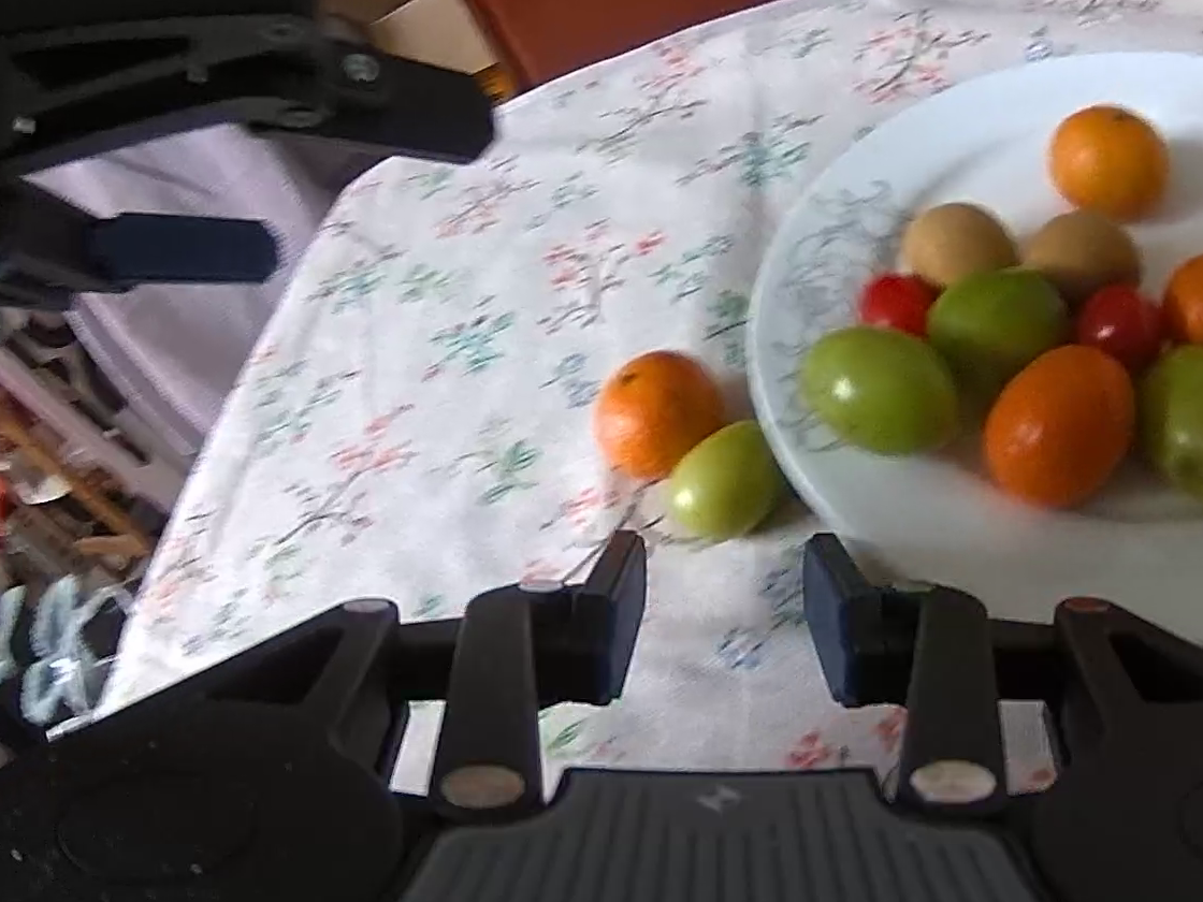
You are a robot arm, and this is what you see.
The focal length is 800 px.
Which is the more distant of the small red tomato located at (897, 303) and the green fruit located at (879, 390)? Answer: The small red tomato is the farther one.
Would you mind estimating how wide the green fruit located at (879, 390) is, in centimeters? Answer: Best guess: 3 cm.
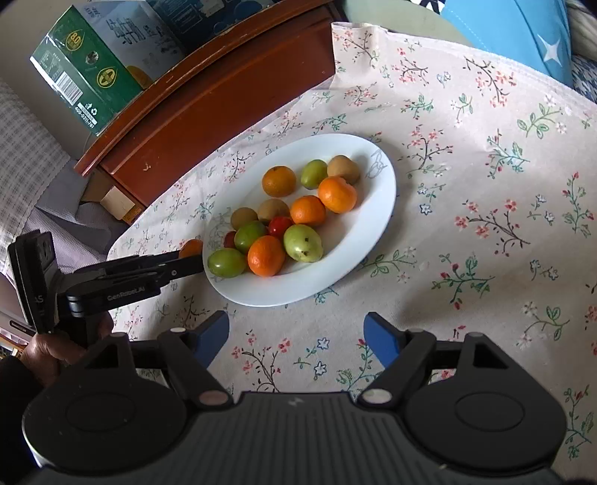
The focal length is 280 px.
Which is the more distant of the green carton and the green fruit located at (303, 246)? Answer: The green carton is the farther one.
